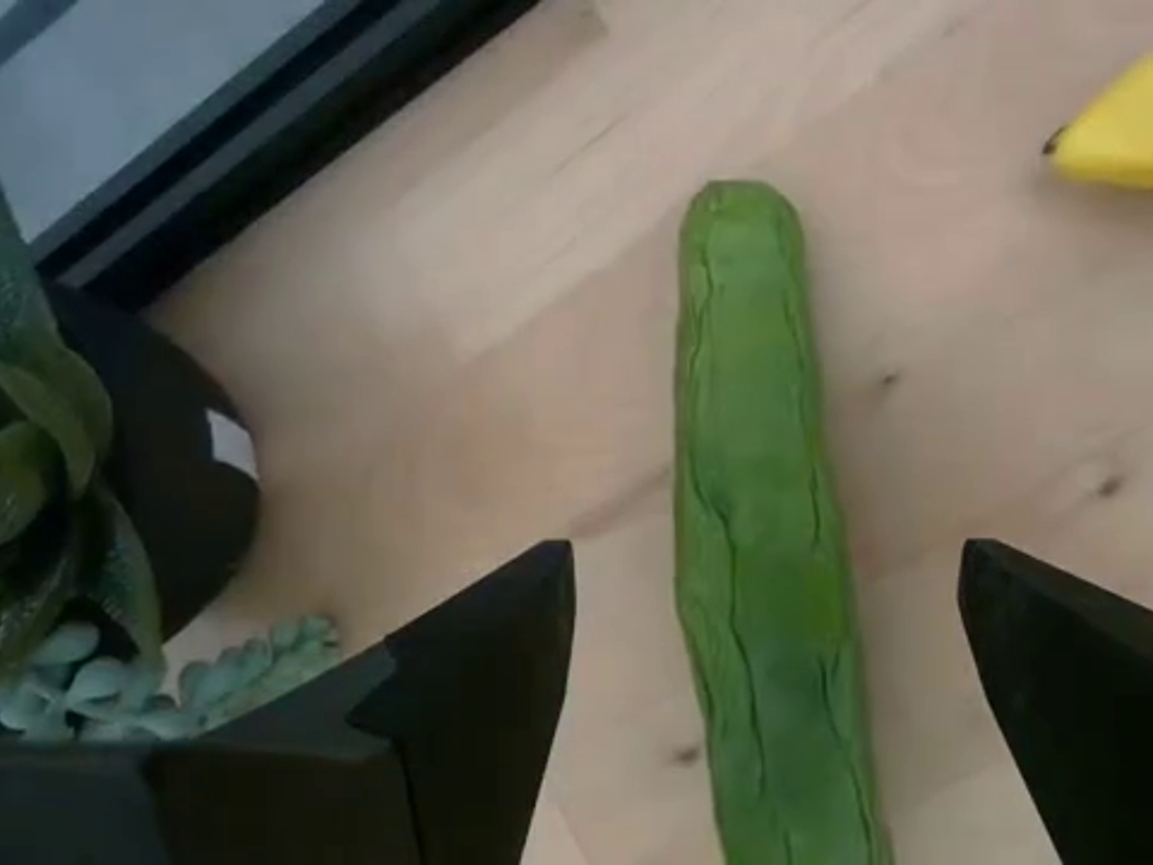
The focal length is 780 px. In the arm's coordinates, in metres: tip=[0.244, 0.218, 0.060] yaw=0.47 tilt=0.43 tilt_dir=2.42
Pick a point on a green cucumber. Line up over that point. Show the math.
Green cucumber: at (762, 553)
Going straight down, the gripper lands at: (782, 551)
Gap right in the image ≈ -0.004 m
Gap up in the image ≈ 0.000 m
Image right, in the arm's axes = (cos(yaw), sin(yaw)) = (cos(0.47), sin(0.47)) = (0.892, 0.453)
Image up, in the arm's axes = (-sin(yaw), cos(yaw)) = (-0.453, 0.892)
Move = gap right × image right + gap up × image up = -0.004 × (0.892, 0.453) + 0.000 × (-0.453, 0.892) = (-0.004, -0.002) m
Target = tip + move = (0.244, 0.218) + (-0.004, -0.002) = (0.240, 0.216) m
Distance to move = √((-0.004)² + (-0.002)²) = 0.004 m
Lined up already (within 0.02 m)? 0.004 < 0.02, so yes
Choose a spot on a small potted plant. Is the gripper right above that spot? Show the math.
Small potted plant: at (42, 484)
Going straight down, the gripper lands at: (782, 551)
Gap right in the image ≈ -0.120 m
Gap up in the image ≈ 0.014 m
Image right, in the arm's axes = (cos(yaw), sin(yaw)) = (cos(0.47), sin(0.47)) = (0.892, 0.453)
Image up, in the arm's axes = (-sin(yaw), cos(yaw)) = (-0.453, 0.892)
Move = gap right × image right + gap up × image up = -0.120 × (0.892, 0.453) + 0.014 × (-0.453, 0.892) = (-0.113, -0.042) m
Target = tip + move = (0.244, 0.218) + (-0.113, -0.042) = (0.131, 0.176) m
Distance to move = √((-0.113)² + (-0.042)²) = 0.121 m
Lined up (within 0.02 m)? 0.121 ≥ 0.02, so no
